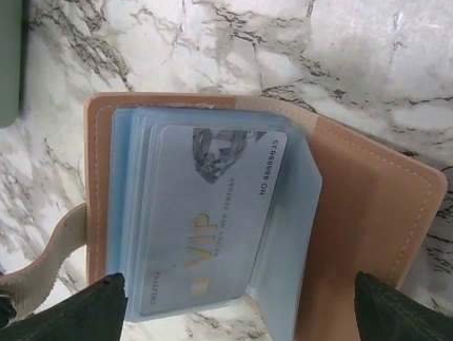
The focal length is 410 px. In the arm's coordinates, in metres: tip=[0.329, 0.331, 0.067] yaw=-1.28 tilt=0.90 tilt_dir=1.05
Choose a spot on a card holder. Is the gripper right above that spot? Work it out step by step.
Card holder: at (381, 197)
Going straight down, the gripper lands at: (289, 262)
Offset right in the image: about 0.036 m
Offset up in the image: about 0.030 m
Image right, in the arm's axes = (cos(yaw), sin(yaw)) = (cos(-1.28), sin(-1.28)) = (0.287, -0.958)
Image up, in the arm's axes = (-sin(yaw), cos(yaw)) = (0.958, 0.287)
Move = offset right * image right + offset up * image up = 0.036 * (0.287, -0.958) + 0.030 * (0.958, 0.287) = (0.039, -0.026) m
Goal = tip + move = (0.329, 0.331) + (0.039, -0.026) = (0.368, 0.305) m
Distance to move = sqrt(0.039^2 + (-0.026)^2) = 0.047 m
Lined up (within 0.02 m)? 0.047 >= 0.02, so no
